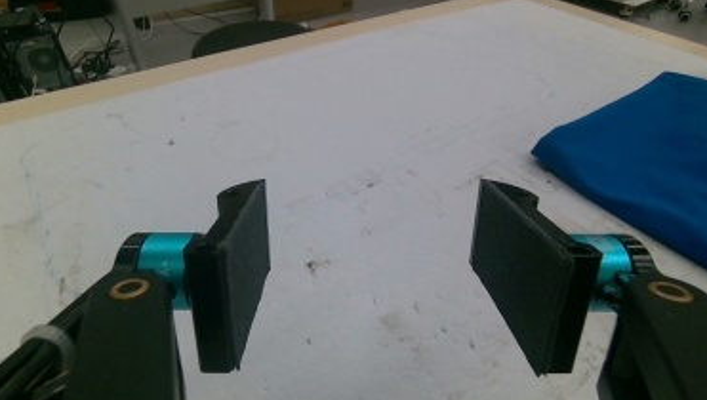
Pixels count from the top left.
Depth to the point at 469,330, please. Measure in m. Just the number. 0.199
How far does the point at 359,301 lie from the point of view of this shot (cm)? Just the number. 20.7
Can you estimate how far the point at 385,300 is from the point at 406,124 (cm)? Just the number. 16.7
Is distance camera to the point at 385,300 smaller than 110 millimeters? no
